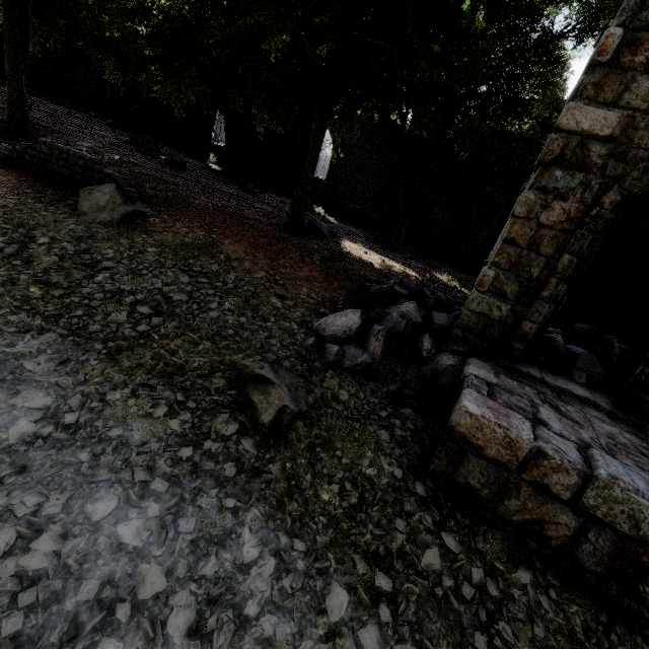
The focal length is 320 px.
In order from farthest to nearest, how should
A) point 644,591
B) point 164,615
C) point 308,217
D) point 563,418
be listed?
point 308,217
point 563,418
point 644,591
point 164,615

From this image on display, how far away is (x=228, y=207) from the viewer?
10.0 meters

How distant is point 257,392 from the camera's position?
4.42m

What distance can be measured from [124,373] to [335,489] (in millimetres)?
3189

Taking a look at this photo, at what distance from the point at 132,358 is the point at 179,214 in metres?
5.27

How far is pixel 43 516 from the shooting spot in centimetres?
297

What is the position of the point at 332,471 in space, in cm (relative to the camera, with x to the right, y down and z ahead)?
(10, 186, 413)

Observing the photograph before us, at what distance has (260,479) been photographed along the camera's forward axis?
3807mm

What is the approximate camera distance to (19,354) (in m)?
4.25

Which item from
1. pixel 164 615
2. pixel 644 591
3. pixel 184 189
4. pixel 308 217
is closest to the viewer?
pixel 164 615

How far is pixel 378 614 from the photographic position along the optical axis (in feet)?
10.2

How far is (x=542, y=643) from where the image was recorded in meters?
3.27

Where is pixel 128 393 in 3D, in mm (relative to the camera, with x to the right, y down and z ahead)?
(-2544, 901, 4207)

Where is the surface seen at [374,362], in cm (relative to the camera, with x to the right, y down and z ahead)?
(89, 68, 579)

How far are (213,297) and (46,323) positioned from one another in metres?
2.51

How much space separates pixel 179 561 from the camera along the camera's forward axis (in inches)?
117

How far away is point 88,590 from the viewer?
2.66m

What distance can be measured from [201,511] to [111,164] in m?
11.3

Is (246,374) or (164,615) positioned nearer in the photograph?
(164,615)

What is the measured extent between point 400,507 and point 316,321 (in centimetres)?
344

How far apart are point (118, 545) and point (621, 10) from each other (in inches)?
336

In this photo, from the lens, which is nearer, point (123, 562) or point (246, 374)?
point (123, 562)
